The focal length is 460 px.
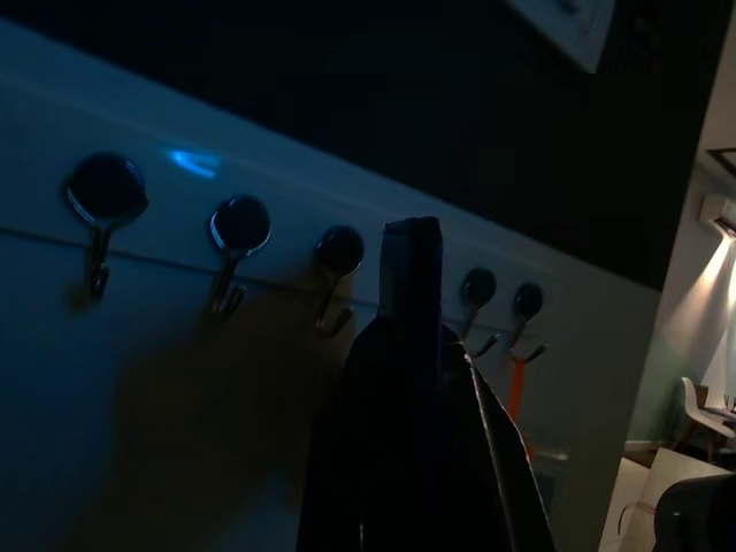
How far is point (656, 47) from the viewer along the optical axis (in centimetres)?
31.7

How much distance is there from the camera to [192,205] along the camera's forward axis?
0.497 ft

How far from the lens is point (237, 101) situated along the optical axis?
15.9cm

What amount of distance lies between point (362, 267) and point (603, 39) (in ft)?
0.724

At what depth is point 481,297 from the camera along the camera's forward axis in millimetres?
236

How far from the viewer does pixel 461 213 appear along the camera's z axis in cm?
22.9

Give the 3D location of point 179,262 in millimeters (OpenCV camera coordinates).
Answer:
(-63, -6, 152)

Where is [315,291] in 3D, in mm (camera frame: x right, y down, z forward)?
(-22, 5, 183)

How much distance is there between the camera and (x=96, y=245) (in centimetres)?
13.6

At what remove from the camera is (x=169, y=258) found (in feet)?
0.490

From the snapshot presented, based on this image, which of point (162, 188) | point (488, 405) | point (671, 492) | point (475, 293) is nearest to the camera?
point (488, 405)

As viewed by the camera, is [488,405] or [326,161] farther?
[326,161]

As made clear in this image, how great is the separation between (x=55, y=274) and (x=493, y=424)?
0.421ft

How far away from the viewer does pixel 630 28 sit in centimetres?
29.5

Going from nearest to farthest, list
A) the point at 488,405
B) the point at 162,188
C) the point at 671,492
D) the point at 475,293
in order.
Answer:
the point at 488,405 < the point at 162,188 < the point at 475,293 < the point at 671,492

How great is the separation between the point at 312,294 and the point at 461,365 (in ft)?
0.360

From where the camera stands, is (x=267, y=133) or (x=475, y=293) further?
(x=475, y=293)

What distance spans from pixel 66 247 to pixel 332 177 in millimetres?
96

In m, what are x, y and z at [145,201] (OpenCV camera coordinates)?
(-0.070, -0.024, 0.142)

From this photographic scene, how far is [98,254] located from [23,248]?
0.72 inches

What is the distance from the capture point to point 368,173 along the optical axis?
19.5 cm

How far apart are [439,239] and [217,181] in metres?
0.108
